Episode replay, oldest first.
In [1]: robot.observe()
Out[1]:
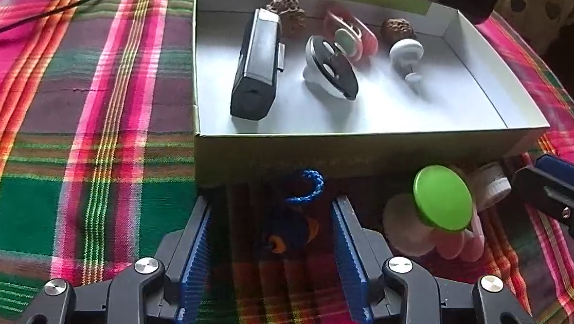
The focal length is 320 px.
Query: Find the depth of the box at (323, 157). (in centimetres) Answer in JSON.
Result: {"estimate_cm": 12.6}
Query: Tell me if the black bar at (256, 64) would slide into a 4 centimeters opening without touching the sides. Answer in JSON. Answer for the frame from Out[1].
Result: {"estimate": true}
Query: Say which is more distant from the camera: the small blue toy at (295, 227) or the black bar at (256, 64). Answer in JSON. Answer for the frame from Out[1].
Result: {"estimate": "black bar"}
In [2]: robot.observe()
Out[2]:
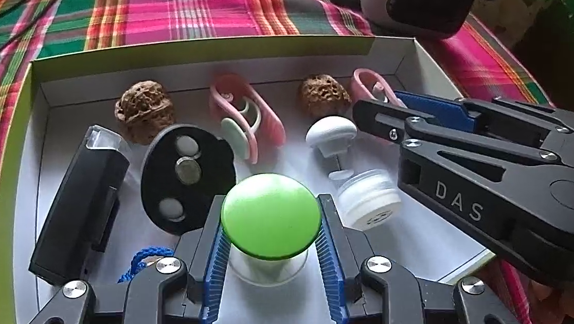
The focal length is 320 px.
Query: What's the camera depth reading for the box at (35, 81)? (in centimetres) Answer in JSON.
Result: {"estimate_cm": 12.9}
